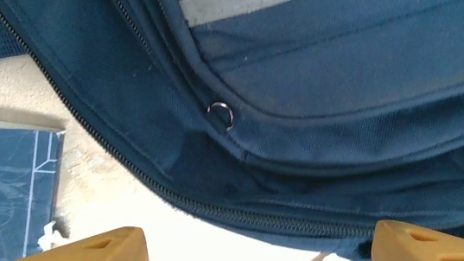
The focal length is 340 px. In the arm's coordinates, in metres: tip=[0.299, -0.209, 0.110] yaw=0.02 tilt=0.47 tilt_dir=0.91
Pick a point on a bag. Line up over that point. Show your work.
Bag: at (308, 76)
Going straight down, the gripper lands at: (222, 188)
Offset right in the image: about 0.030 m
Offset up in the image: about 0.045 m
Image right, in the arm's axes = (cos(yaw), sin(yaw)) = (cos(0.02), sin(0.02)) = (1.000, 0.020)
Image up, in the arm's axes = (-sin(yaw), cos(yaw)) = (-0.020, 1.000)
Move = offset right * image right + offset up * image up = 0.030 * (1.000, 0.020) + 0.045 * (-0.020, 1.000) = (0.029, 0.046) m
Goal = tip + move = (0.299, -0.209) + (0.029, 0.046) = (0.328, -0.163) m
Distance to move = sqrt(0.029^2 + 0.046^2) = 0.054 m
Lined up already (within 0.02 m)? 0.054 >= 0.02, so no
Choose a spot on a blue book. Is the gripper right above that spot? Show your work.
Blue book: at (20, 155)
Going straight down, the gripper lands at: (222, 188)
Offset right in the image: about -0.084 m
Offset up in the image: about 0.011 m
Image right, in the arm's axes = (cos(yaw), sin(yaw)) = (cos(0.02), sin(0.02)) = (1.000, 0.020)
Image up, in the arm's axes = (-sin(yaw), cos(yaw)) = (-0.020, 1.000)
Move = offset right * image right + offset up * image up = -0.084 * (1.000, 0.020) + 0.011 * (-0.020, 1.000) = (-0.084, 0.009) m
Goal = tip + move = (0.299, -0.209) + (-0.084, 0.009) = (0.215, -0.200) m
Distance to move = sqrt((-0.084)^2 + 0.009^2) = 0.084 m
Lined up (within 0.02 m)? 0.084 >= 0.02, so no
